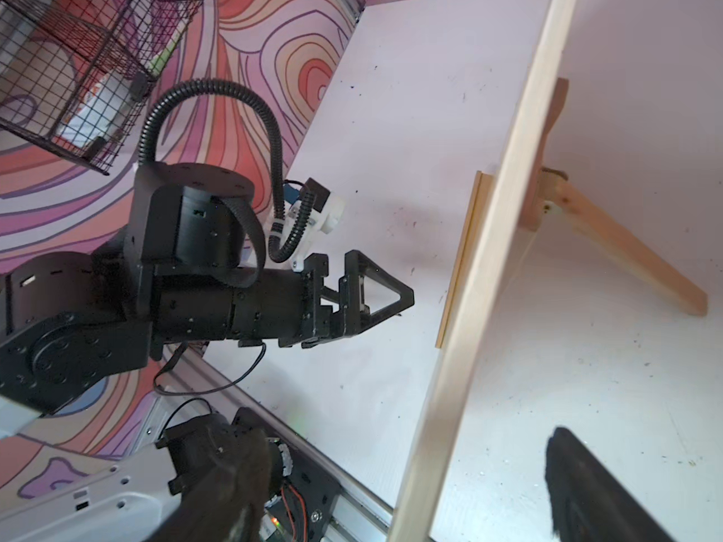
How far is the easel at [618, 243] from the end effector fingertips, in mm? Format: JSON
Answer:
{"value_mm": 227}
